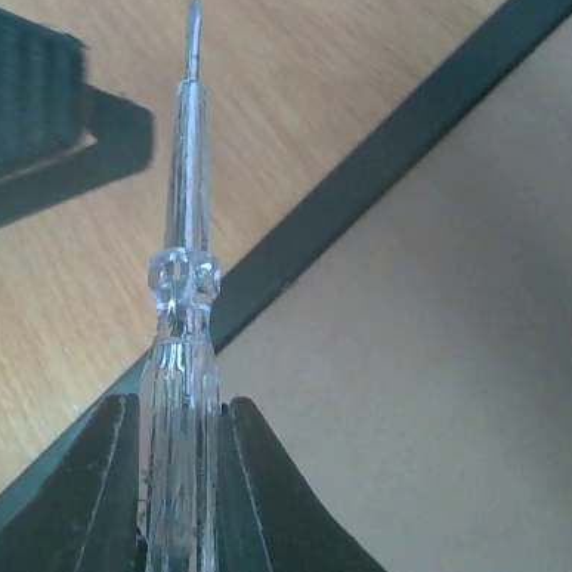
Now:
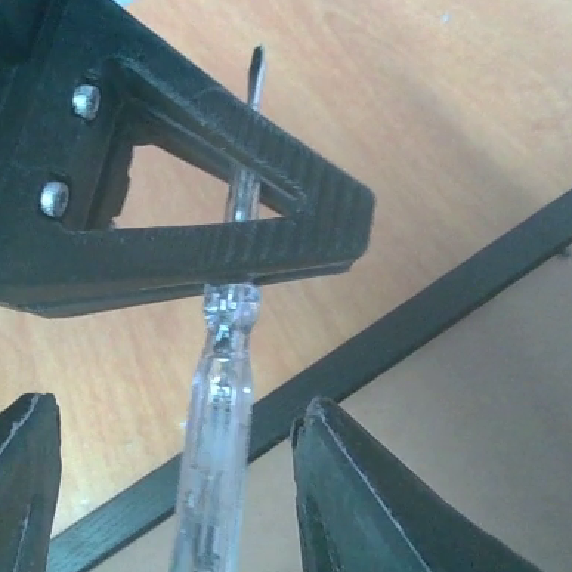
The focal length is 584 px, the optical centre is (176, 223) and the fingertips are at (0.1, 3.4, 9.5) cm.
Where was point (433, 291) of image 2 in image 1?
[422, 94]
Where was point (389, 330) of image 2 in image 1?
[374, 152]
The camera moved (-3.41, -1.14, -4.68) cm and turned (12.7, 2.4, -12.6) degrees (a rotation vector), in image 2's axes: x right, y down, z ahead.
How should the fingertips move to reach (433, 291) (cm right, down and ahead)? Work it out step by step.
Same point in image 1: (422, 94)
Lens distortion: small
Without the rotation = (422, 94) rotated by (-12.7, -2.4, 12.6) degrees = (398, 278)
Disparity in x = 398 - 433 = -35 px
Pixels from centre = 398 - 176 = 222 px
Depth = (focal length · move right - pixels from centre · move ahead) / disparity = (584 · (-3.41) - 222 · (-4.68)) / (-35) = (-1991.44 - (-1038.96)) / (-35) = -952.48 / (-35) = 27.2 cm
Right of the camera ≈ 12.1 cm
Down from the camera ≈ 3.2 cm
From the fingertips = (right, down, depth) - fingertips = (12.1, 3.2, 27.2) - (0.1, 3.4, 9.5) = (12.0, -0.2, 17.7) cm
Is that point where the fingertips would close? no
